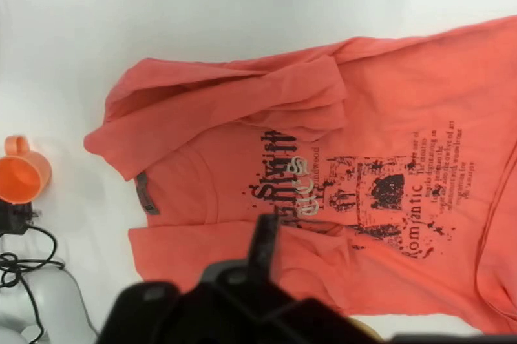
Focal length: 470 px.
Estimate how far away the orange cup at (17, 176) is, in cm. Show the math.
Physical span ≈ 6.3 cm
Endpoints: (4, 200), (32, 151)
Span in pixels = √((32 - 4)² + (200 - 151)²) = 56 px
Depth = focal length × physical span / span in pixels = 470 × 6.3 / 56 = 52.9 cm
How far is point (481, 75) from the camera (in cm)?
46.6
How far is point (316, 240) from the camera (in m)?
0.562
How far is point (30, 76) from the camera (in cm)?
52.1
